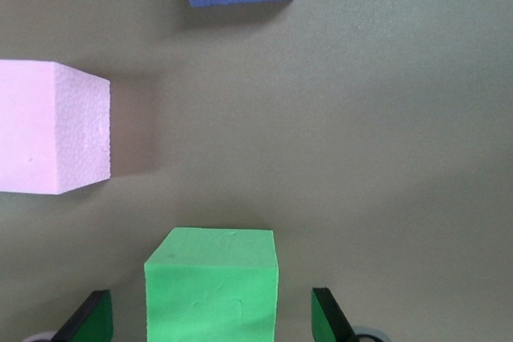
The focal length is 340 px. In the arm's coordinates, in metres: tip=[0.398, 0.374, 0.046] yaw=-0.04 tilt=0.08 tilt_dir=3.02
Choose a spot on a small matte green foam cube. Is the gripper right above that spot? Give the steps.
Small matte green foam cube: pixel (212, 302)
Where the gripper would land: (212, 295)
Offset right in the image: about 0.001 m
Offset up in the image: about 0.001 m
Image right, in the arm's axes = (cos(yaw), sin(yaw)) = (cos(-0.04), sin(-0.04)) = (0.999, -0.040)
Image up, in the arm's axes = (-sin(yaw), cos(yaw)) = (0.040, 0.999)
Move = offset right * image right + offset up * image up = 0.001 * (0.999, -0.040) + 0.001 * (0.040, 0.999) = (0.001, 0.001) m
Goal = tip + move = (0.398, 0.374) + (0.001, 0.001) = (0.399, 0.375) m
Distance to move = sqrt(0.001^2 + 0.001^2) = 0.001 m
Lined up (within 0.02 m)? 0.001 < 0.02, so yes
